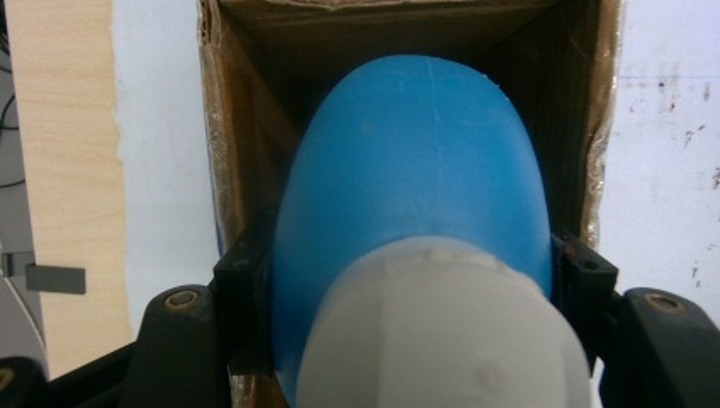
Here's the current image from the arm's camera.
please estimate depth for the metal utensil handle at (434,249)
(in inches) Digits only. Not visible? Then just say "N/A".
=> N/A
Let me know the depth of point (145,50). (in inches) Digits only.
=> 10.0
Can you tell how far the blue bottle at (411,179) is from the camera? (in inches) Digits only. Not visible? Then just say "N/A".
=> 2.6
From the camera's point of view, is point (540,131) more than 2 in away? Write 1 for yes and 0 for no.
=> 1
